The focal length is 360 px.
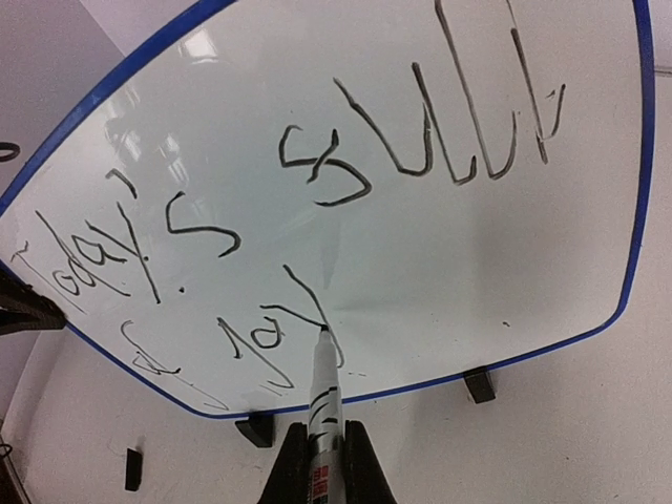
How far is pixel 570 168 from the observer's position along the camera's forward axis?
103mm

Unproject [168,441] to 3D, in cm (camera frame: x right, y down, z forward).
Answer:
(-14.4, 17.0, 27.5)

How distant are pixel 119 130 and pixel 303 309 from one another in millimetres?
102

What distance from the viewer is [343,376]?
195 mm

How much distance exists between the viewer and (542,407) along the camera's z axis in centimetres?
18.0

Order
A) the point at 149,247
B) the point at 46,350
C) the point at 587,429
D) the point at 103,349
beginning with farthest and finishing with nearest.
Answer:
the point at 46,350 → the point at 103,349 → the point at 587,429 → the point at 149,247

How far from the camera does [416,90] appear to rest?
91 mm

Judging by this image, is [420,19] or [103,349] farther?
[103,349]

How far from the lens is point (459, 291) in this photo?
0.145 meters

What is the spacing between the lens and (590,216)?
0.115 metres

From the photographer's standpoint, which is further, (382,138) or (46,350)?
(46,350)

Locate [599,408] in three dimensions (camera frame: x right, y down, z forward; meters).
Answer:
(0.163, 0.094, 0.162)

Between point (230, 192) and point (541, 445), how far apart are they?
0.214 meters

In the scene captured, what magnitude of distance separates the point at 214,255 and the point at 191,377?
0.366 feet

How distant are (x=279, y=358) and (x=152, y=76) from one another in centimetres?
14.6

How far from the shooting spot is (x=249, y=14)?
0.254 ft

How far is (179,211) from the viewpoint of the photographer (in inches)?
4.75
